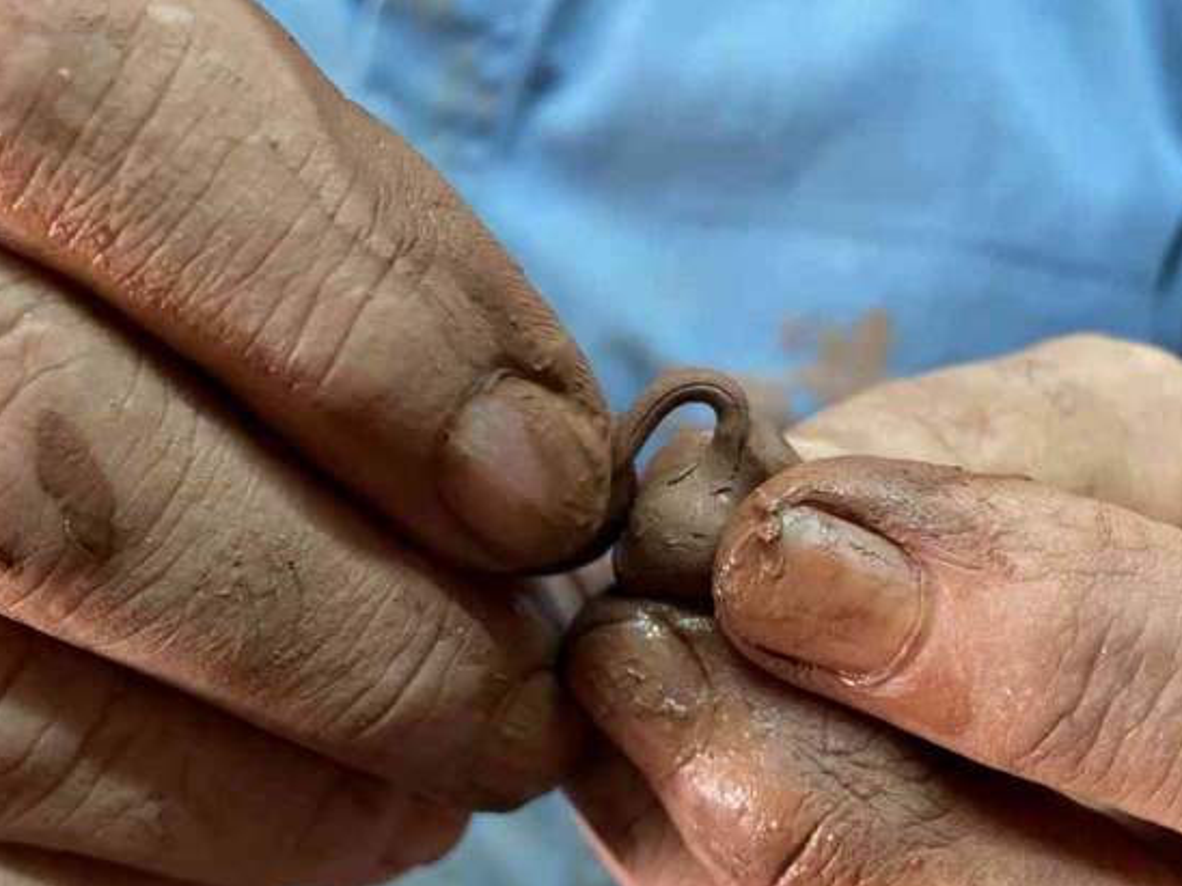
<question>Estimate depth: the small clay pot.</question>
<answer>151 millimeters</answer>
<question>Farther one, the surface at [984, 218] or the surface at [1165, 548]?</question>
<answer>The surface at [984, 218]</answer>
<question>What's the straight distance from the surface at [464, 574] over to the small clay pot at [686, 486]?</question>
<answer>16 millimeters</answer>
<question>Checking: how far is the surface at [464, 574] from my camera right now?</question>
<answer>152 millimeters</answer>
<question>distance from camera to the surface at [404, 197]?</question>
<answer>139 millimeters</answer>
